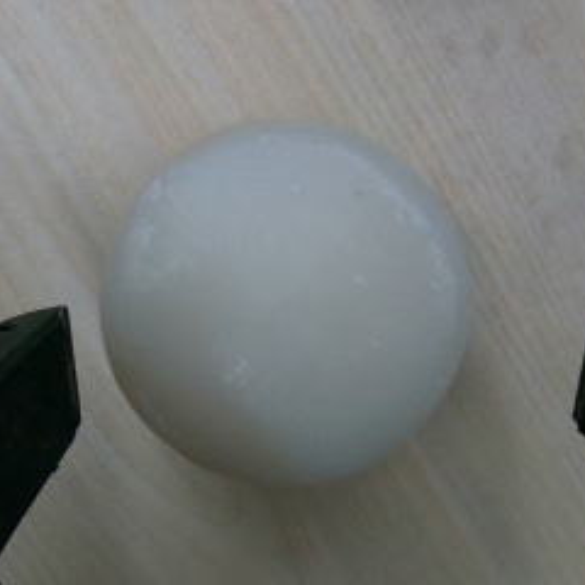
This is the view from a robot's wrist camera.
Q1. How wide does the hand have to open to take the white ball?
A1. 60 millimeters.

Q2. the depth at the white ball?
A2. 83 millimeters.

